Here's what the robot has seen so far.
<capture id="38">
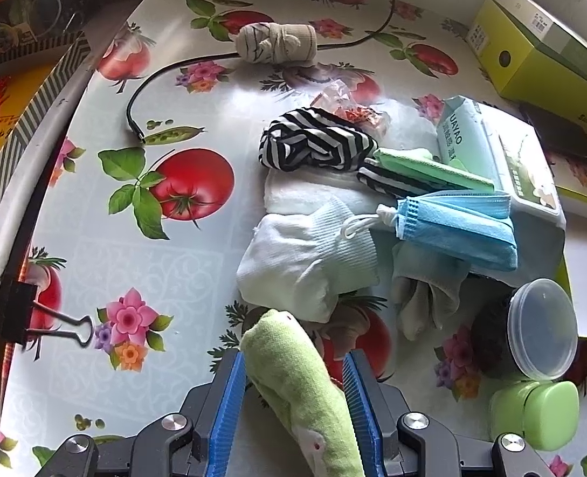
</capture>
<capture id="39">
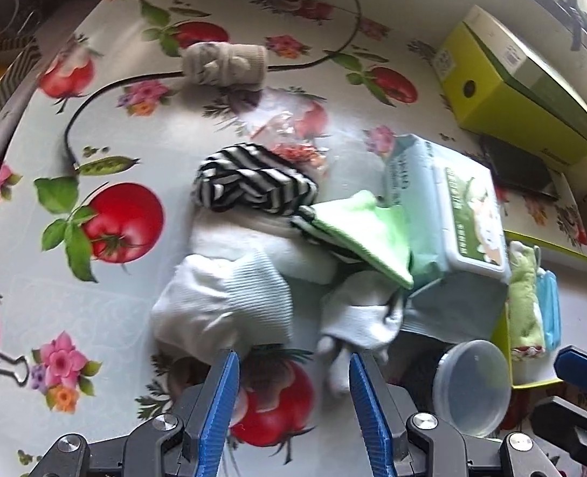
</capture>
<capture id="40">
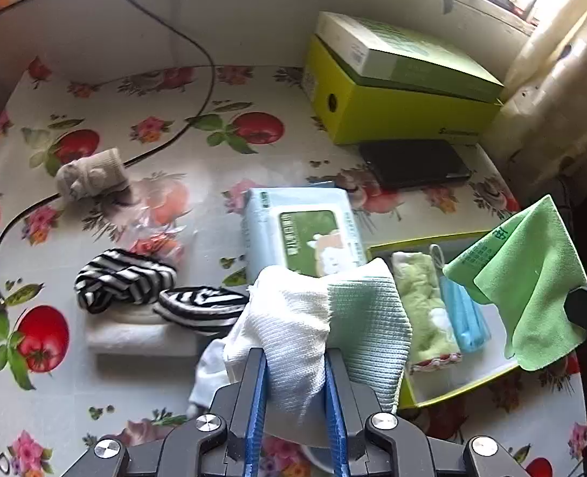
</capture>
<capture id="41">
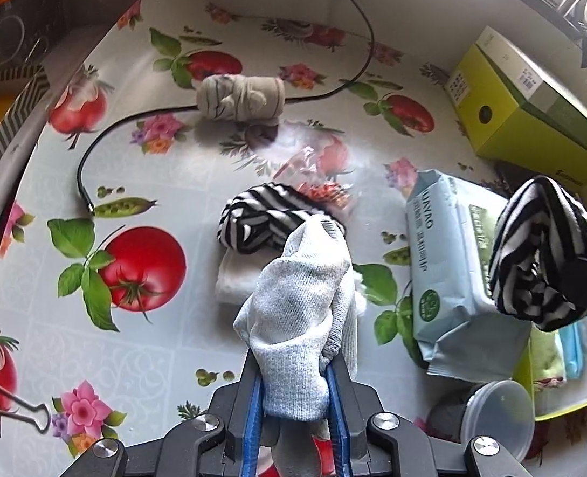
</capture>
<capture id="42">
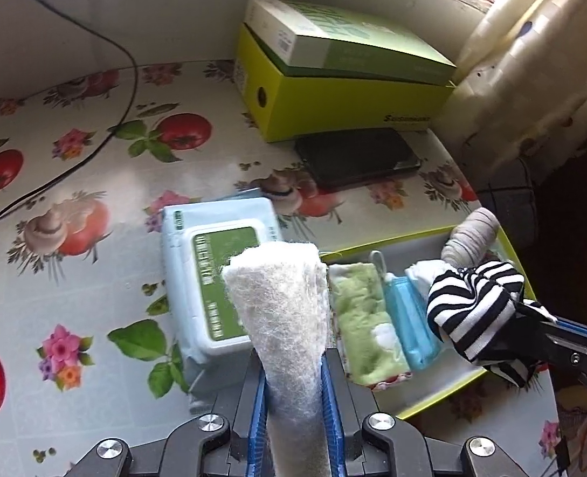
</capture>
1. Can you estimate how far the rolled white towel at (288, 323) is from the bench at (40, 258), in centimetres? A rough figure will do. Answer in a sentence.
Measured in 3D, the distance from the bench at (40, 258) to the rolled white towel at (288, 323) is 29 cm.
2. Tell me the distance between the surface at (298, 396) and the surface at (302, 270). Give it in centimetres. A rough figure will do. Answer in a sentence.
The segment joining the surface at (298, 396) and the surface at (302, 270) has a length of 4 cm.
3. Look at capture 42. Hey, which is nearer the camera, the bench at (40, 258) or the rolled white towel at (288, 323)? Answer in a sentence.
Of the rolled white towel at (288, 323) and the bench at (40, 258), the one nearer the lens is the rolled white towel.
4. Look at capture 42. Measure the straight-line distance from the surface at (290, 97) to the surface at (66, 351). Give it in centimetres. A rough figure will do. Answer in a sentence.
Going straight from the surface at (290, 97) to the surface at (66, 351) covers 33 cm.
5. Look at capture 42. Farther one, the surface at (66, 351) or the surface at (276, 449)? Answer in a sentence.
Checking the surface at (66, 351) against the surface at (276, 449), the farther from the camera turns out to be the surface at (66, 351).
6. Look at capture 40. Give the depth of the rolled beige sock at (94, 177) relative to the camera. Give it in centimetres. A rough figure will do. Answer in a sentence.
The camera's distance to the rolled beige sock at (94, 177) comes out to 30 cm.
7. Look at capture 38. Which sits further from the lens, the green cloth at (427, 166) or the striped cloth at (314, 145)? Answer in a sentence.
When the striped cloth at (314, 145) and the green cloth at (427, 166) are compared by camera distance, the farther is the striped cloth.
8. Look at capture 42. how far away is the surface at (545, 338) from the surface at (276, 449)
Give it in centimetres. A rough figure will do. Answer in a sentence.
The segment joining the surface at (276, 449) and the surface at (545, 338) has a length of 13 cm.
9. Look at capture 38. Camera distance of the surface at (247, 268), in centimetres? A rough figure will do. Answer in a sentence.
In camera coordinates, the surface at (247, 268) has a depth of 20 cm.
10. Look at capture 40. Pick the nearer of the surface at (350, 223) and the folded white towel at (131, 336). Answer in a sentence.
Depth-wise, of the surface at (350, 223) and the folded white towel at (131, 336), the nearer is the folded white towel at (131, 336).
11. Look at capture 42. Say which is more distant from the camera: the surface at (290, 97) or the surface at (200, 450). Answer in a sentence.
In terms of distance to the camera, between the surface at (290, 97) and the surface at (200, 450) the larger belongs to the surface at (290, 97).
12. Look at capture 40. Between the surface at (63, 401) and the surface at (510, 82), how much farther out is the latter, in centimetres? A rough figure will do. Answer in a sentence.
The surface at (510, 82) is farther from the camera than the surface at (63, 401) by 23 cm.
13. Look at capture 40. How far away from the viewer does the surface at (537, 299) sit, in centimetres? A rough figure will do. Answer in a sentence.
From where the picture was taken, the surface at (537, 299) is about 14 cm away.
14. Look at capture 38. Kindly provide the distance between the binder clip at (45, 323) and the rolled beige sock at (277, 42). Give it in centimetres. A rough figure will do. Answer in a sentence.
Taking depth into account, the binder clip at (45, 323) and the rolled beige sock at (277, 42) are 32 cm apart.
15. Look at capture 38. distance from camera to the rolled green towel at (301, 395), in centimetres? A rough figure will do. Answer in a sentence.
The picture puts the rolled green towel at (301, 395) at a depth of 15 cm.
